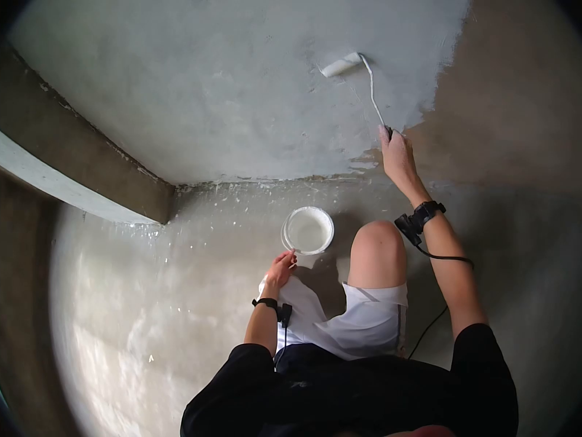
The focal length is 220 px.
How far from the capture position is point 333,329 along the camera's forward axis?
500 millimetres

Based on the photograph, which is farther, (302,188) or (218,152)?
(302,188)

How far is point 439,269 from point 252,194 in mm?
872

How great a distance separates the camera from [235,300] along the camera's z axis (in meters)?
0.909

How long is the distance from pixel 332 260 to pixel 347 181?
1.240ft

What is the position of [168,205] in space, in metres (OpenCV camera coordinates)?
(-0.669, -0.070, 1.091)

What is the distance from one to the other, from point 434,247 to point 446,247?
3.0 centimetres

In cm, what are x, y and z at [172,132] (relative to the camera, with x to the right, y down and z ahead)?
(-40.9, -29.8, 65.4)

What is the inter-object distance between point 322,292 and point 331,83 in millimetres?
707

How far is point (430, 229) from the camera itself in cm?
37.5

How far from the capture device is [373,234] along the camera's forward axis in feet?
1.254

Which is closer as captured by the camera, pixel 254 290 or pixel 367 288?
pixel 367 288

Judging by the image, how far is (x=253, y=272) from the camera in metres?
0.933

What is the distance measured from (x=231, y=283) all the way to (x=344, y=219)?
583mm

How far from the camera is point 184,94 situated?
0.497 meters

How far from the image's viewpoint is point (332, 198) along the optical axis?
1.016 m

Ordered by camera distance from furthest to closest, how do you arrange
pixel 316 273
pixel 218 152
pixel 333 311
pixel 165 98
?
pixel 316 273 > pixel 218 152 > pixel 333 311 > pixel 165 98

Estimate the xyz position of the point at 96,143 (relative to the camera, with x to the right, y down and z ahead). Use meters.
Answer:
(-0.734, -0.281, 0.565)

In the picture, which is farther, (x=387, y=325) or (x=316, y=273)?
(x=316, y=273)

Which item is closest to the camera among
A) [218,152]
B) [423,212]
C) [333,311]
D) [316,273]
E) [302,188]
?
[423,212]

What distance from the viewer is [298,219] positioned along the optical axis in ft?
2.797

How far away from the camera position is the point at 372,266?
0.376m

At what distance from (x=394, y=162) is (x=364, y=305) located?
294 millimetres
